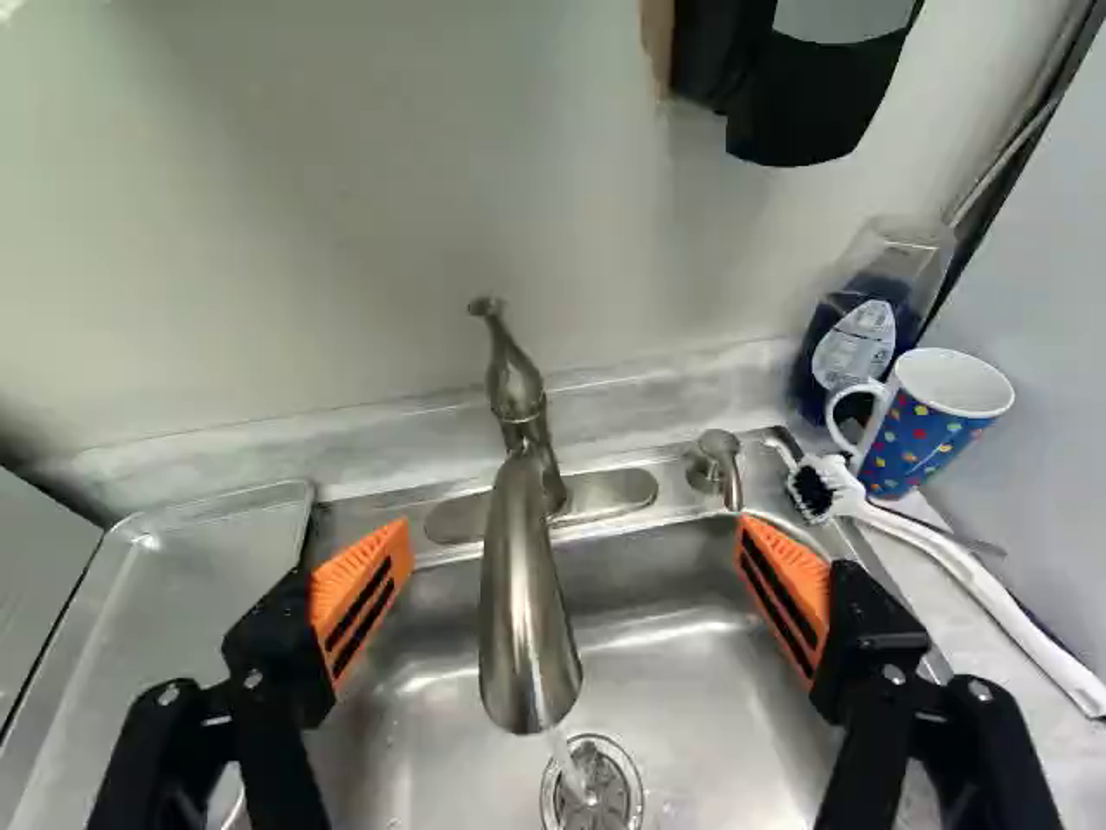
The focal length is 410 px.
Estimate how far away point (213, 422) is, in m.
0.44
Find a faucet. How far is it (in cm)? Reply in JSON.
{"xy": [531, 675], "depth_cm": 18.8}
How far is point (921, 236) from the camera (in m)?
0.33
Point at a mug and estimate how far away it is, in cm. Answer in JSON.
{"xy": [942, 396], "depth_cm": 34.8}
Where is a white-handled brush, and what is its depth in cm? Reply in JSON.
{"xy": [823, 488], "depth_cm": 40.1}
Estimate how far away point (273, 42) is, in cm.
23.9
